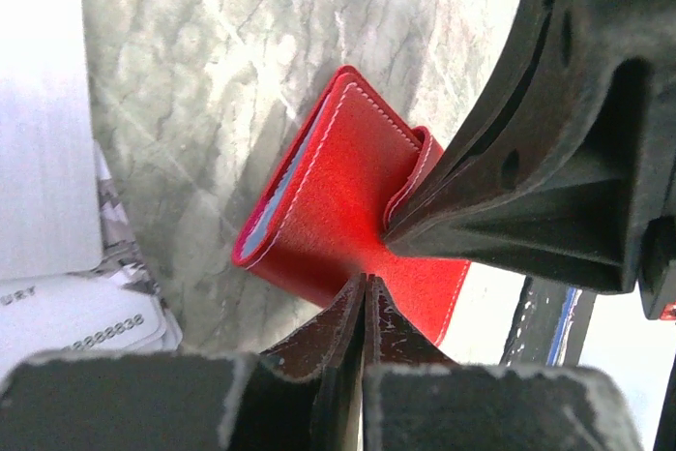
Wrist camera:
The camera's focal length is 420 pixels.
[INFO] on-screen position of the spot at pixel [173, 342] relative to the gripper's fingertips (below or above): below
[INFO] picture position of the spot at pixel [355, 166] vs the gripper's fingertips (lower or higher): higher
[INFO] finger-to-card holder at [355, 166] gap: 0.041 metres
